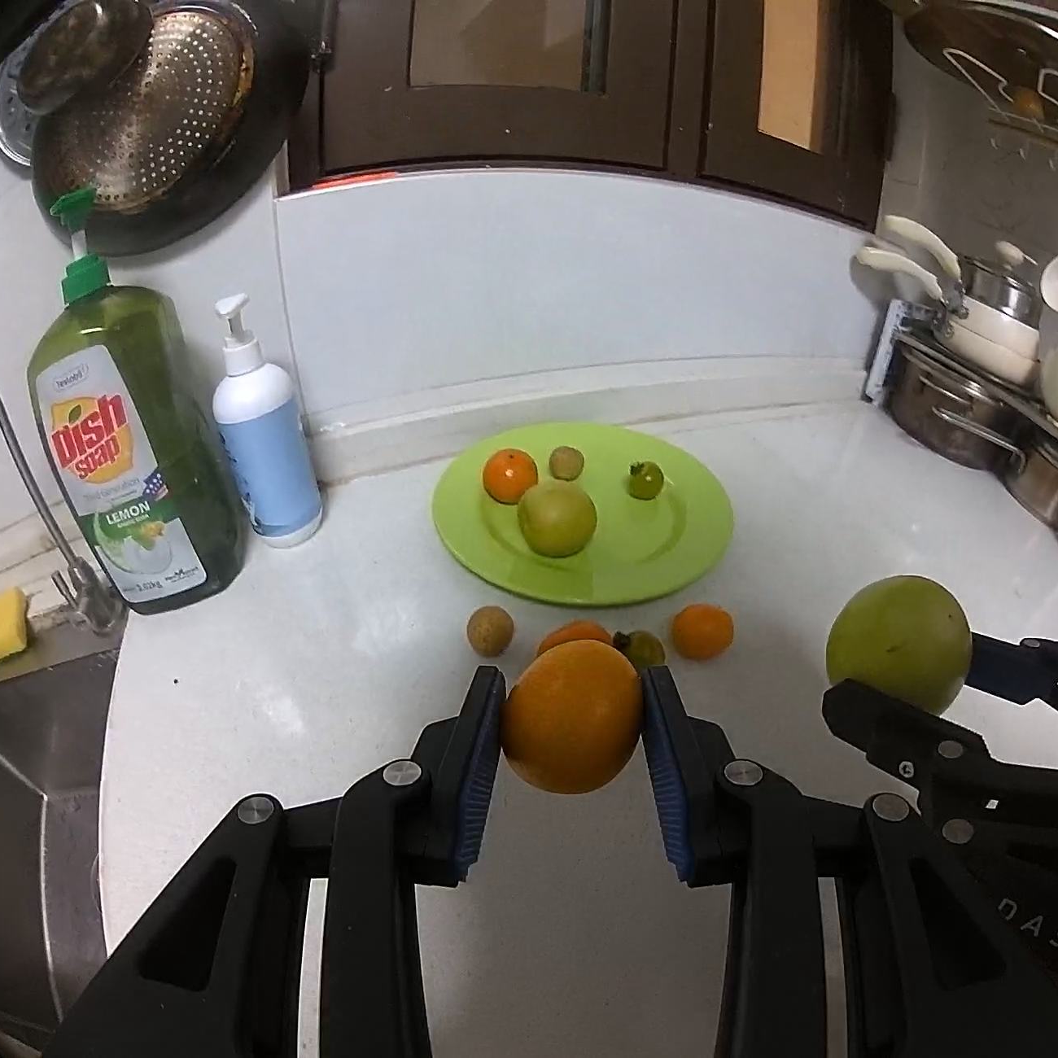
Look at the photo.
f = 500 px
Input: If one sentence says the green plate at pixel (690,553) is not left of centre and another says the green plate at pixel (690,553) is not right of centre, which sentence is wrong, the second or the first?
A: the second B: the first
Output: A
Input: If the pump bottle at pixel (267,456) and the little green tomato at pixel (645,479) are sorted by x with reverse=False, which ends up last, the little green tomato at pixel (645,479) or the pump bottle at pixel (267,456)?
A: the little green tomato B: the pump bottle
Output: A
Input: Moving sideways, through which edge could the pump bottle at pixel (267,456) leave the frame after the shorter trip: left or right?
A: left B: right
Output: A
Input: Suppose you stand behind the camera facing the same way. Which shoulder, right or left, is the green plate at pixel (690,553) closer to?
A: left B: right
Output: B
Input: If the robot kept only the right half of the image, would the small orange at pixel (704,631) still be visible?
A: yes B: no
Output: A
